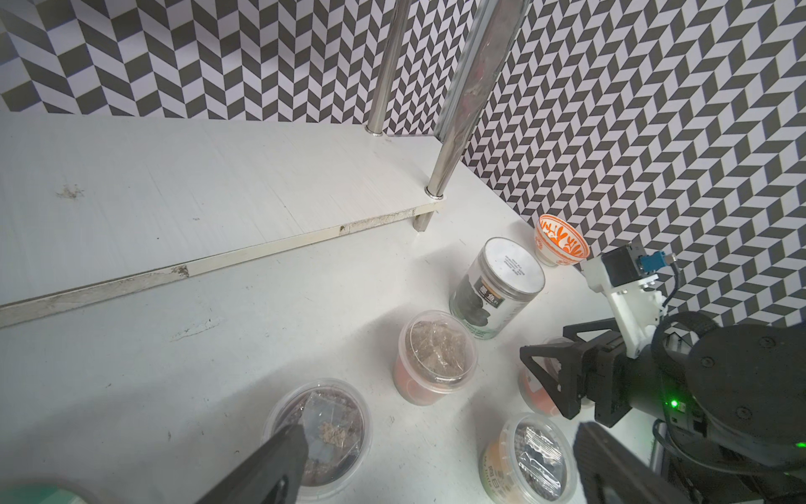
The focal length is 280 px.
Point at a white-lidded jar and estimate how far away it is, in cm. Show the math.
Pixel: (502, 282)
Edges: (471, 264), (519, 311)
Span in pixels = sqrt((519 - 471)^2 + (311 - 264)^2) = 67 px
Actual span ≈ 7.6 cm
Distance = focal length * actual span / span in pixels = 280 * 7.6 / 67 = 31.8 cm
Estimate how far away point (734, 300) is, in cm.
53.0
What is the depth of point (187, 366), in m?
0.23
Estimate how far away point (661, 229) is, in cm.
56.1
